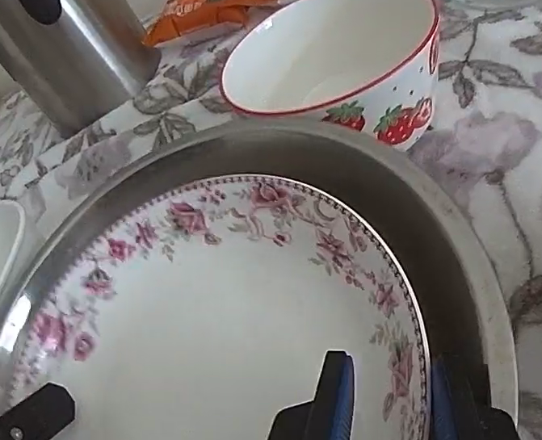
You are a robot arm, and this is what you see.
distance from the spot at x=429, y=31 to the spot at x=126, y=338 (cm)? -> 19 cm
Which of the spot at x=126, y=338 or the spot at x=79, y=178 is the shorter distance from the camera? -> The spot at x=126, y=338
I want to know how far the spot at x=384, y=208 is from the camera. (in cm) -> 16 cm
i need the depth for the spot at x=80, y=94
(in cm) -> 40 cm
